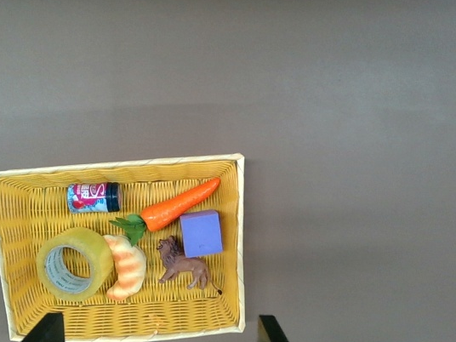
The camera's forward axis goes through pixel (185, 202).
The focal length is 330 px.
> Please provide the x, y, z coordinates, in cm, of the tape in a frame centered at the closed fingertips of the gripper and aligned with the camera (x right, y up, z backward).
-17.9, -7.8, -37.0
> Estimate the offset from the camera to the croissant in cm, expressed along x right, y up, z backward.
-9.2, -9.2, -54.0
